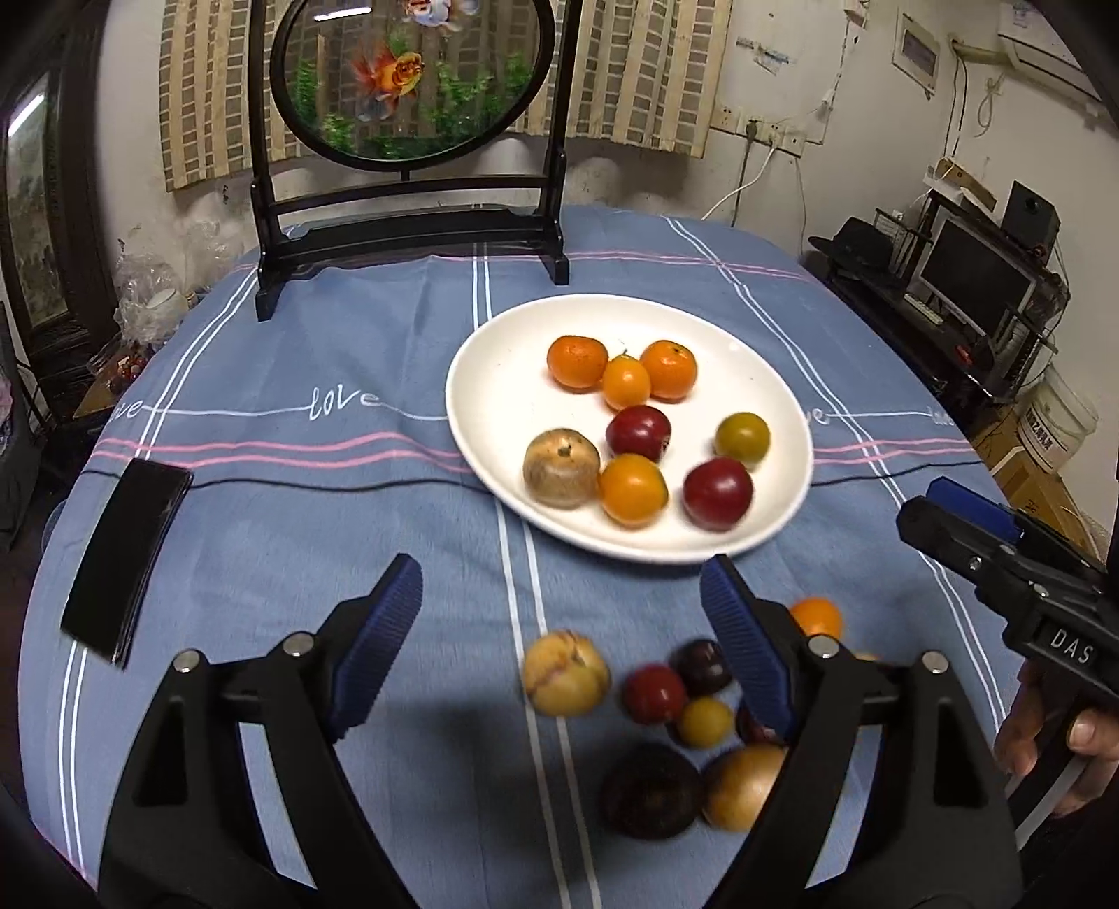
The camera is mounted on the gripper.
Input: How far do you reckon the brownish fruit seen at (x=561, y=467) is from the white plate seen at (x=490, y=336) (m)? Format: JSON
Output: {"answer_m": 0.136}
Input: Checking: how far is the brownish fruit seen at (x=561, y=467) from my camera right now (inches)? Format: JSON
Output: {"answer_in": 8.9}
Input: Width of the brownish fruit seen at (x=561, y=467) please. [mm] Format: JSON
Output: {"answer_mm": 41}
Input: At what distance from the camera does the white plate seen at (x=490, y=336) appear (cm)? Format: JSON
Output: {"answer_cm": 31.1}
